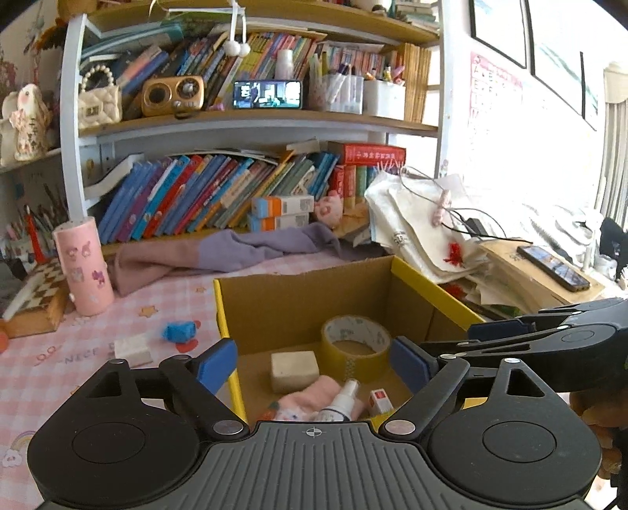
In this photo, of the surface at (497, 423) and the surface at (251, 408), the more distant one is the surface at (251, 408).
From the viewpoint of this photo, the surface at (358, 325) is 38 centimetres away.
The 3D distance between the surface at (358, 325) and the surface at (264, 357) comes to 13 centimetres.
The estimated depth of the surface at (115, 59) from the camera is 39 centimetres.
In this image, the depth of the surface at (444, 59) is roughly 60 centimetres.
